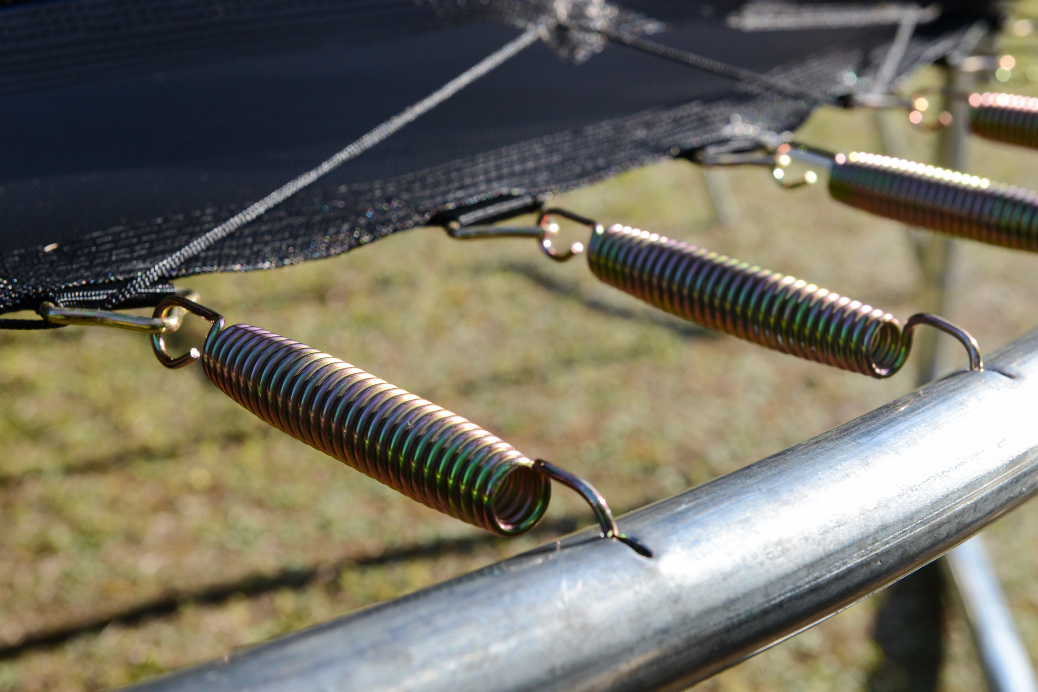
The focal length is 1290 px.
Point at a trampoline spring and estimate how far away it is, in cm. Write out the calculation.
Location: (741, 296)
Edges: (467, 229), (982, 366)
Span in the image = sqrt((982 - 467)^2 + (366 - 229)^2) = 533 px
True span ≈ 15.1 cm
Depth = focal length * true span / span in the image = 1290 * 15.1 / 533 = 36.5 cm
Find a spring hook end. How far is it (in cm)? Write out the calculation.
Location: (594, 504)
Edges: (539, 459), (651, 556)
Span in the image = sqrt((651 - 539)^2 + (556 - 459)^2) = 148 px
True span ≈ 3.0 cm
Depth = focal length * true span / span in the image = 1290 * 3.0 / 148 = 26.1 cm
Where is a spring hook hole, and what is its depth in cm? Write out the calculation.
Location: (193, 310)
Edges: (163, 364), (197, 303)
Span in the image = sqrt((197 - 163)^2 + (364 - 303)^2) = 70 px
True span ≈ 1.9 cm
Depth = focal length * true span / span in the image = 1290 * 1.9 / 70 = 35.0 cm
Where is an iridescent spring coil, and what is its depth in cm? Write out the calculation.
Location: (380, 429)
Edges: (156, 320), (650, 553)
Span in the image = sqrt((650 - 156)^2 + (553 - 320)^2) = 546 px
True span ≈ 12.6 cm
Depth = focal length * true span / span in the image = 1290 * 12.6 / 546 = 29.8 cm
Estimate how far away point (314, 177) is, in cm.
42.9
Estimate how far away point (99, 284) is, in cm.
35.2
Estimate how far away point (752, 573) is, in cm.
23.8
